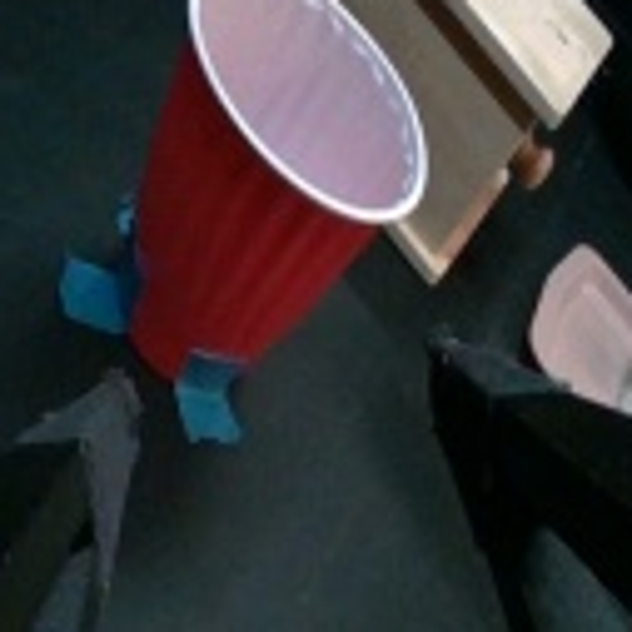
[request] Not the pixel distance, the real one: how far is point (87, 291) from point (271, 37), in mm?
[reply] About 109 mm apart.
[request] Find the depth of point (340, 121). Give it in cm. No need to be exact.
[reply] Maybe 33 cm.
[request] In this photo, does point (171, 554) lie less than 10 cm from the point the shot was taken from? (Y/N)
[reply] N
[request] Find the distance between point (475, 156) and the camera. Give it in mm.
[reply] I'd estimate 438 mm.
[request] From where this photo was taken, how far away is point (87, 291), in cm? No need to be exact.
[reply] Roughly 32 cm.
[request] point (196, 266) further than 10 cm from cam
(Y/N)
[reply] Y
